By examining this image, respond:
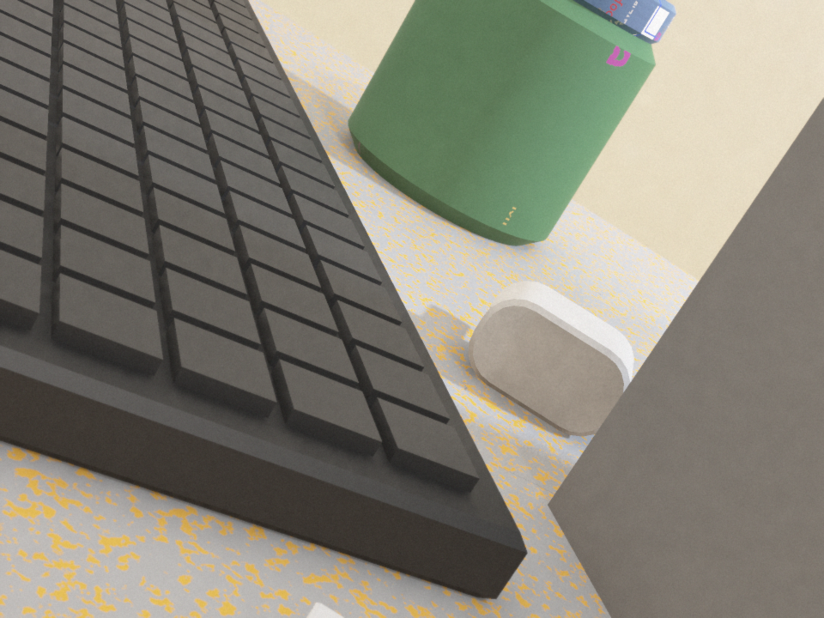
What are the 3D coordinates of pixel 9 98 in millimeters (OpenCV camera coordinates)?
(-80, -42, 254)

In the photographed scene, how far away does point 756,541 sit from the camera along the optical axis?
0.209 metres

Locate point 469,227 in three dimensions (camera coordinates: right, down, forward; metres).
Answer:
(0.019, -0.028, 0.437)

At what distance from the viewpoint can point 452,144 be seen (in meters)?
0.423

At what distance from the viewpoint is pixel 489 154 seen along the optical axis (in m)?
0.423

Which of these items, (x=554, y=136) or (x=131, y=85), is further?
(x=554, y=136)

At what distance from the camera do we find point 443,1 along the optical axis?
42.5cm

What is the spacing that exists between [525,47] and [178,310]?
234 mm

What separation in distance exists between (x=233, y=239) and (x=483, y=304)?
0.124m

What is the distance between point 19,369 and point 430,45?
0.906ft

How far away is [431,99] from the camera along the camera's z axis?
1.391ft

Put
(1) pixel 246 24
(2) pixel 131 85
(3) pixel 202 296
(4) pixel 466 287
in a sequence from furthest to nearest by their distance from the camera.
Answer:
1. (1) pixel 246 24
2. (4) pixel 466 287
3. (2) pixel 131 85
4. (3) pixel 202 296

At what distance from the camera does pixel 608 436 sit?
0.254 m

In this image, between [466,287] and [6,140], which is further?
[466,287]

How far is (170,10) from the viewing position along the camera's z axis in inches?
16.70

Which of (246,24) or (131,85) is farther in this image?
(246,24)

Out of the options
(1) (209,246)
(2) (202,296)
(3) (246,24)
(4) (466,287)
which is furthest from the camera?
(3) (246,24)

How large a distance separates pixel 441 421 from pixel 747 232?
0.224 feet

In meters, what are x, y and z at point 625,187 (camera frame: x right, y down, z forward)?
(0.587, -0.335, 3.529)

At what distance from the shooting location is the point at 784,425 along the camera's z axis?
0.700 ft

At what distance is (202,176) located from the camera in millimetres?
277

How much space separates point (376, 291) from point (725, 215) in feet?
10.730

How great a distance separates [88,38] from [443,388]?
14.5cm
